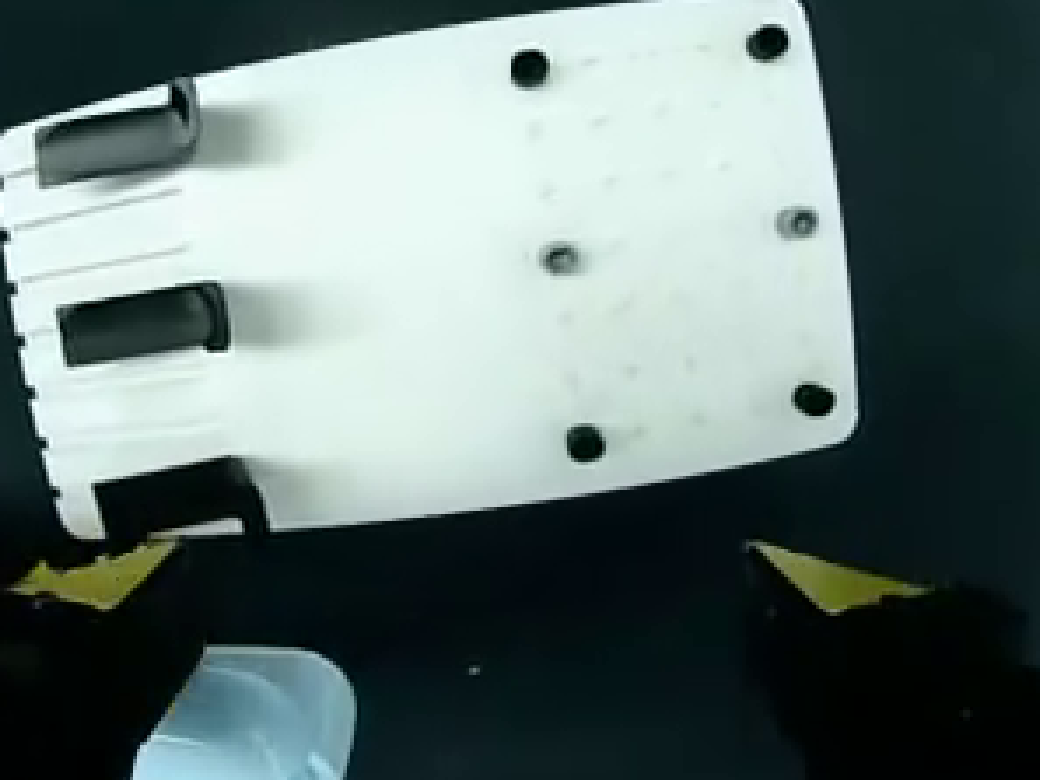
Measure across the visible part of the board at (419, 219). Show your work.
Physical size ≈ 15.9 cm
Edge pixels: (393, 36), (461, 511)
Size in the image = √((461 - 393)² + (511 - 36)²) = 480 px
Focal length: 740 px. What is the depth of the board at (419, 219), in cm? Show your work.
Depth = focal length × physical size / size in the image = 740 × 15.9 / 480 = 24.5 cm
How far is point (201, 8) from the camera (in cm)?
23.8
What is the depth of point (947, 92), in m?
0.231
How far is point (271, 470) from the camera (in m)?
0.242
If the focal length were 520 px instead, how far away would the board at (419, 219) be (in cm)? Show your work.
Depth = focal length × physical size / size in the image = 520 × 15.9 / 480 = 17.2 cm
